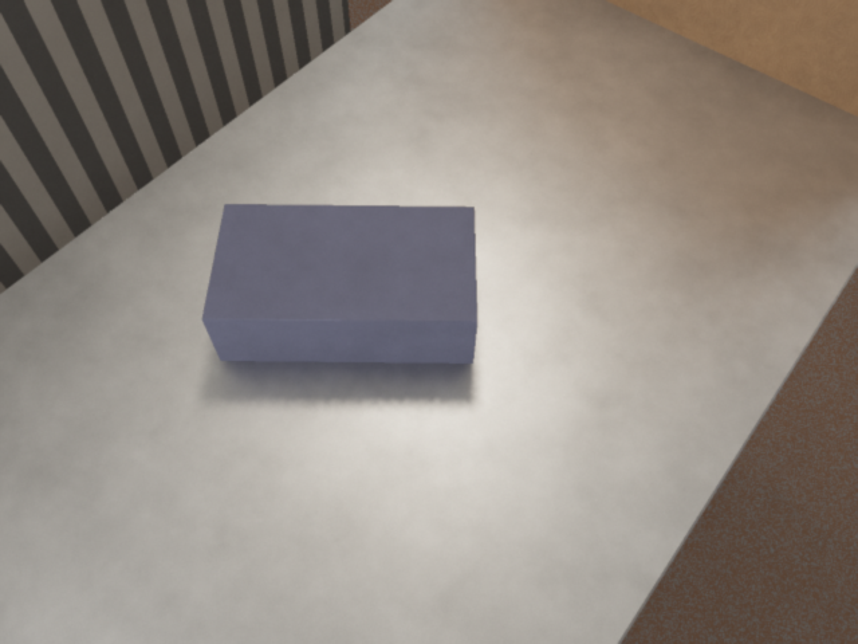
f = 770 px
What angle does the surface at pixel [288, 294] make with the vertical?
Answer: About 90 degrees.
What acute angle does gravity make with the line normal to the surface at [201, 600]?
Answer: About 0 degrees.
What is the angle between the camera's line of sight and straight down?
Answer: About 32 degrees.
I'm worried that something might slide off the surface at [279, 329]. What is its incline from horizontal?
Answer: About 90 degrees.
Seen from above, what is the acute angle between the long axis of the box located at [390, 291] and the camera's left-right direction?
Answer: About 1 degree.
